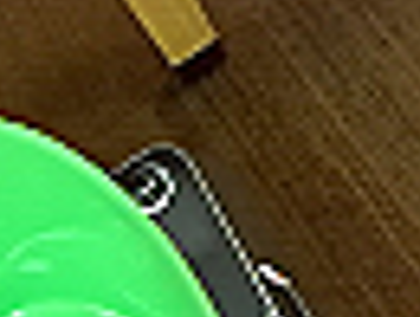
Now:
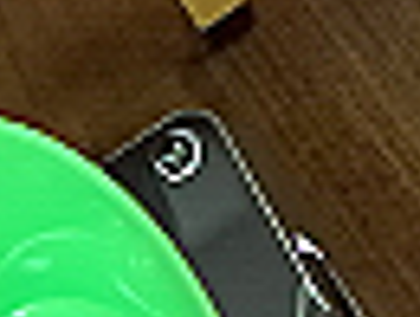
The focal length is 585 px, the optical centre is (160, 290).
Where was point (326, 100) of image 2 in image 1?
[294, 132]
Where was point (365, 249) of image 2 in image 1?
[332, 274]
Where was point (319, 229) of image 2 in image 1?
[288, 256]
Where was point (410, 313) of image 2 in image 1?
out of view
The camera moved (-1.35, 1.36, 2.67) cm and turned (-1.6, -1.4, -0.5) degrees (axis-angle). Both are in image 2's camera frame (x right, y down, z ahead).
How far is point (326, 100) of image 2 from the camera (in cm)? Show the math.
In image 1: (294, 132)
Lens distortion: small
With the camera's turn undone = (294, 132) rotated by (1.6, 1.4, 0.5) degrees = (312, 115)
Shift in y = 115 - 100 = 15 px
Pixels from centre = 115 - 290 = -175 px
Depth = (focal length * move down - pixels from centre * move ahead) / shift = (585 * 1.36 - (-175) * 2.67) / 15 = (795.6 - (-467.25)) / 15 = 1262.85 / 15 = 84.2 cm
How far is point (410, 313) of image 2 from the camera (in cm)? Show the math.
In image 1: out of view, so can't triangulate
Depth: about 78.8 cm
